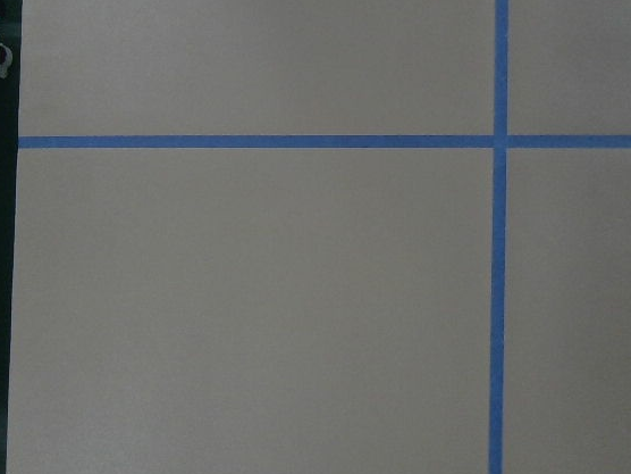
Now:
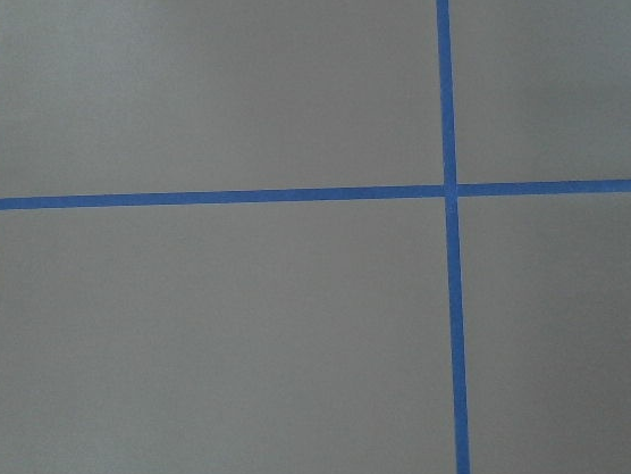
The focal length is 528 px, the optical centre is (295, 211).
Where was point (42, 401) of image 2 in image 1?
[72, 342]
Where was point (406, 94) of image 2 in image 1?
[458, 38]
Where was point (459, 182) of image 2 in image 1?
[509, 133]
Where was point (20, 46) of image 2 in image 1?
out of view
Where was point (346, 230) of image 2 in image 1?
[387, 179]
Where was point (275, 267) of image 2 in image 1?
[311, 216]
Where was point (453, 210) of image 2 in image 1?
[501, 163]
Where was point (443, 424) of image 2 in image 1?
[479, 381]
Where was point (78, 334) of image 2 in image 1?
[109, 276]
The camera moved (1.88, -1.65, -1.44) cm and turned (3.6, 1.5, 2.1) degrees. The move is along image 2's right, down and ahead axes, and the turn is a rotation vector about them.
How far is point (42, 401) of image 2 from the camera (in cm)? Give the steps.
Match in image 1: (72, 342)
Lens distortion: small
Without the rotation = (72, 342) rotated by (-3.6, -1.5, -2.1) degrees = (57, 388)
Shift in x = 57 - 42 = 15 px
Pixels from centre = 57 - 295 = -238 px
Depth = (focal length × move right - pixels from centre × move ahead) / shift = (528 × 1.88 - (-238) × (-1.44)) / 15 = (992.64 - 342.72) / 15 = 649.92 / 15 = 43.3 cm
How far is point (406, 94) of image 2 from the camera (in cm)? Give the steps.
Match in image 1: (458, 38)
Lens distortion: small
Without the rotation = (458, 38) rotated by (-3.6, -1.5, -2.1) degrees = (434, 70)
Shift in x = 434 - 406 = 28 px
Pixels from centre = 434 - 295 = 139 px
Depth = (focal length × move right - pixels from centre × move ahead) / shift = (528 × 1.88 - 139 × (-1.44)) / 28 = (992.64 - (-200.16)) / 28 = 1192.8 / 28 = 42.6 cm
